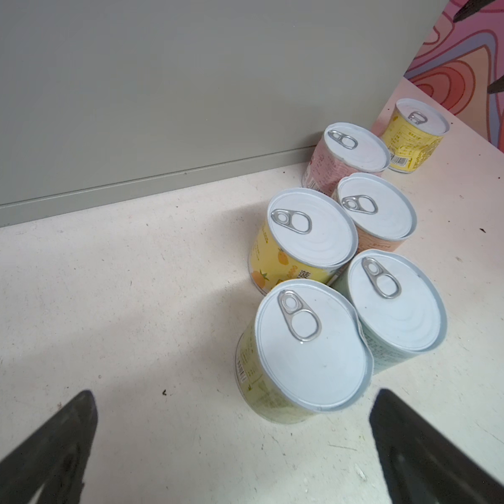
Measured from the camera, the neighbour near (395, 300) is 199 millimetres away.
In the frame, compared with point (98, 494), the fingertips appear higher.
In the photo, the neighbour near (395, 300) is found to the right of the gripper.
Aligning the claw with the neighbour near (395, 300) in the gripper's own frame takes 117 millimetres right and 33 millimetres down.
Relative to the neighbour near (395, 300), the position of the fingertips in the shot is lower.
